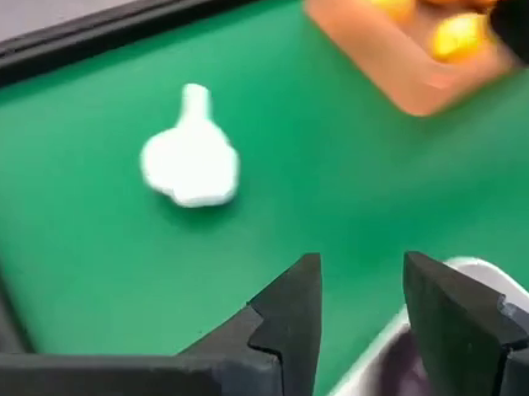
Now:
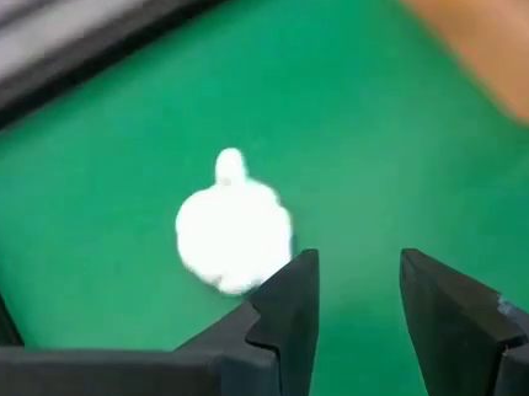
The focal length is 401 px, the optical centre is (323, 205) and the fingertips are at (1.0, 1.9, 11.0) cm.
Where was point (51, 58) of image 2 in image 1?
[44, 39]
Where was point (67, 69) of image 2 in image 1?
[56, 49]
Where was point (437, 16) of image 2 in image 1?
[350, 46]
